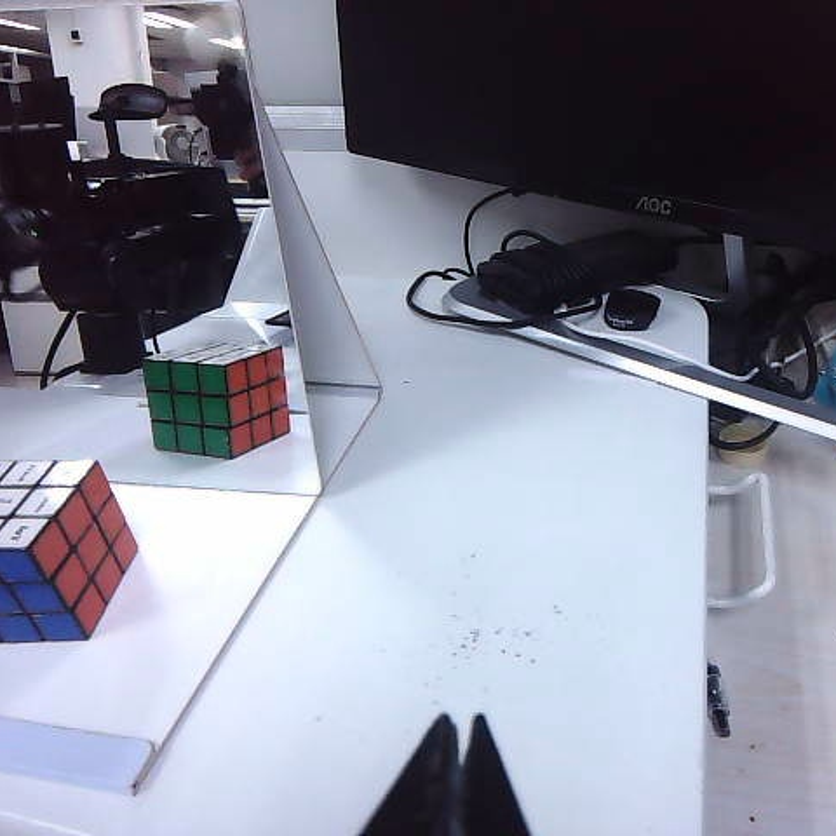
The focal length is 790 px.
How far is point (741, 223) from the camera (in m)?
0.480
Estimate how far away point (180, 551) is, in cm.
39.0
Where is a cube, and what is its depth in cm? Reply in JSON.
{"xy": [51, 544], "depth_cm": 32.6}
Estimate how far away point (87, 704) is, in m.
0.320
